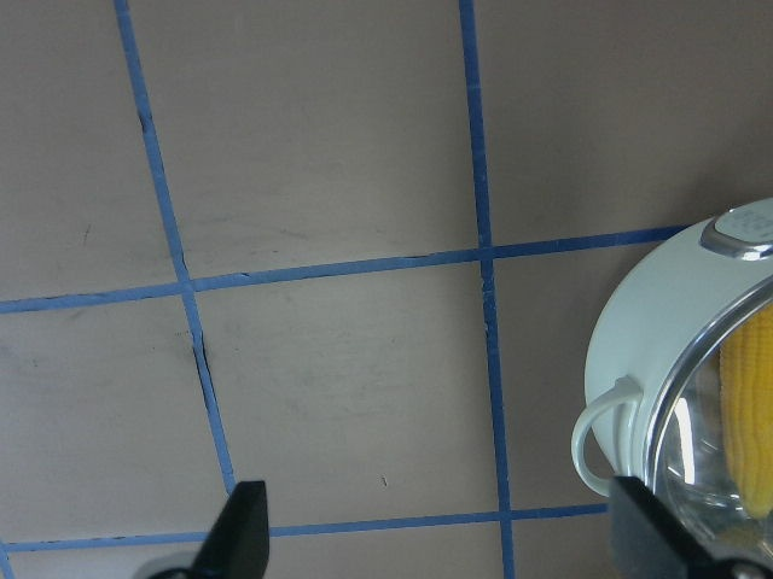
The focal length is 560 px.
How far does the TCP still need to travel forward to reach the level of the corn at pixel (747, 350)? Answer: 19.0cm
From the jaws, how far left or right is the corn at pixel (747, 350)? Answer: 21.2cm right
